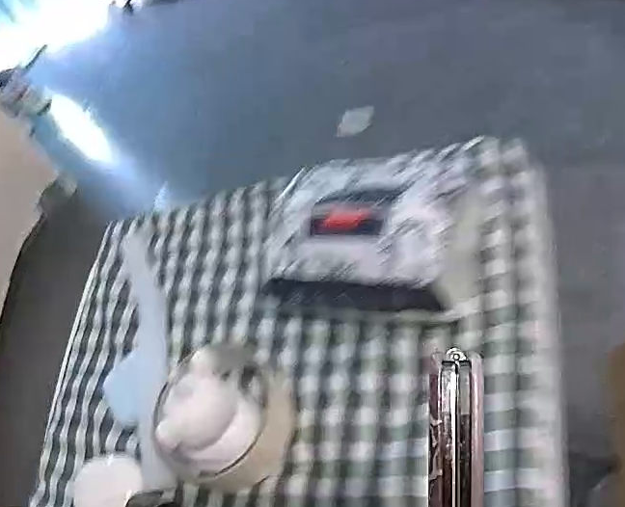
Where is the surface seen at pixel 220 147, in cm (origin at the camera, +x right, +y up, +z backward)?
(-23.0, 26.2, -144.2)

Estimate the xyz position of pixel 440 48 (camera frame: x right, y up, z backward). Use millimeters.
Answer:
(271, 490, -1324)

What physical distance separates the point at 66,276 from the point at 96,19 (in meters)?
1.776

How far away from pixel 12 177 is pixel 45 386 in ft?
1.829

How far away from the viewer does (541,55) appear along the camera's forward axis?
117.9 centimetres

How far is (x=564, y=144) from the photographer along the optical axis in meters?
1.010

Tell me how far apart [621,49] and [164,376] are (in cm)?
116.4

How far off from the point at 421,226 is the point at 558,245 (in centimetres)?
68.5

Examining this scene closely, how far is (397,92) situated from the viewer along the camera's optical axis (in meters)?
1.283

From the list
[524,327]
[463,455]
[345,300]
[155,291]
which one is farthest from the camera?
[155,291]

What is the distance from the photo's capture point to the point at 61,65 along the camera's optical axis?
2.500 meters

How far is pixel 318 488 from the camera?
0.970ft

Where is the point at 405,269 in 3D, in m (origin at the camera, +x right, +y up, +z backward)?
(0.046, -0.008, -0.292)

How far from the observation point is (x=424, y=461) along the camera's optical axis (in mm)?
278

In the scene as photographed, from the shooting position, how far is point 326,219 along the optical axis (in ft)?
1.068

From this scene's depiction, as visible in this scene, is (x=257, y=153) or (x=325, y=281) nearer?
(x=325, y=281)

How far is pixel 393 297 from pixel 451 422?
0.671ft

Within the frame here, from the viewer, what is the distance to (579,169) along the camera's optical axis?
0.964 m

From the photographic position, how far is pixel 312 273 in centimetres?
32.8

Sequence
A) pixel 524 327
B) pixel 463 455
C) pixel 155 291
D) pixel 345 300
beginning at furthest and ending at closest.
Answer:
1. pixel 155 291
2. pixel 345 300
3. pixel 524 327
4. pixel 463 455

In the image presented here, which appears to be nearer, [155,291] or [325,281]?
[325,281]

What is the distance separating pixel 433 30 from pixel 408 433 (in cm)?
128.6
